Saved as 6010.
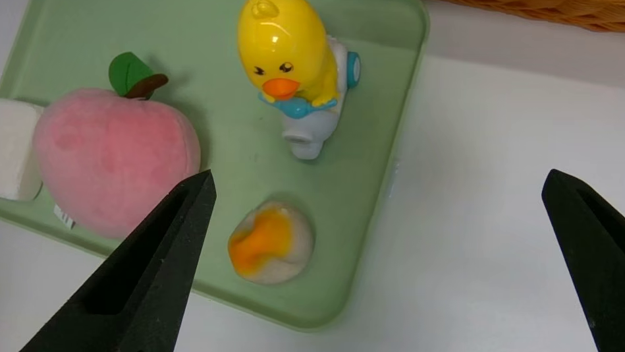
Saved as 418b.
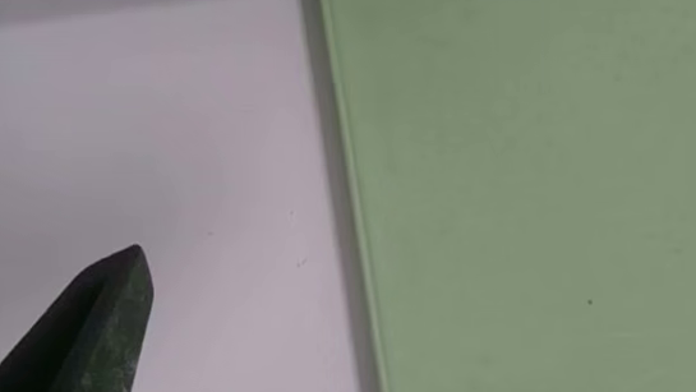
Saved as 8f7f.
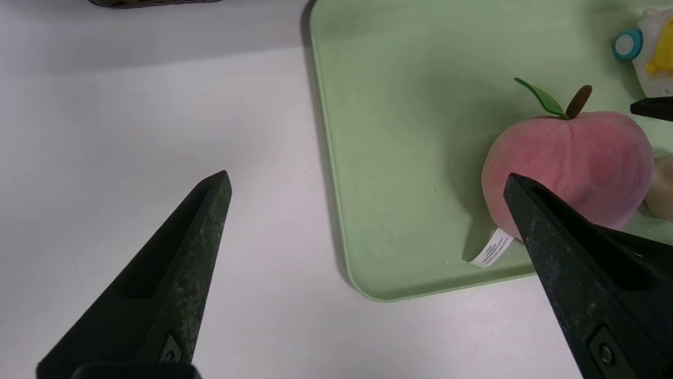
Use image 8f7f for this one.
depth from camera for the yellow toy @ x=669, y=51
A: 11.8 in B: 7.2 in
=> A
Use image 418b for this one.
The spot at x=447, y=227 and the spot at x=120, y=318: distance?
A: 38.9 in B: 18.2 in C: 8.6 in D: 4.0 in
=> C
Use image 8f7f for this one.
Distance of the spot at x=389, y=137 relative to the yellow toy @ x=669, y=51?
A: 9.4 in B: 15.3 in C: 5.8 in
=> A
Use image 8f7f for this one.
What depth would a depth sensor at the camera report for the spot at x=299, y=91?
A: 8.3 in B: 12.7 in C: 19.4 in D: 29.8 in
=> B
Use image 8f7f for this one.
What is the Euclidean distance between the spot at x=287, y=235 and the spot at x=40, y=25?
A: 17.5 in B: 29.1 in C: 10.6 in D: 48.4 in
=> C
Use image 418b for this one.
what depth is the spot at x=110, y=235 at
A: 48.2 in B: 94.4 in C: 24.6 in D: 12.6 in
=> D
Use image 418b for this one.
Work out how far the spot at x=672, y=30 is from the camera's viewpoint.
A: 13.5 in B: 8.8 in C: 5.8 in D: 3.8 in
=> A
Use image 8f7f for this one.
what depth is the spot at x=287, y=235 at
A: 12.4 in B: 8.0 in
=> A
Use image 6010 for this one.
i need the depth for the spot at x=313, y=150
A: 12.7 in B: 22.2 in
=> A
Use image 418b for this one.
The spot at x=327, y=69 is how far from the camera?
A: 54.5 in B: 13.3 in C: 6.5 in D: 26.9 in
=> B
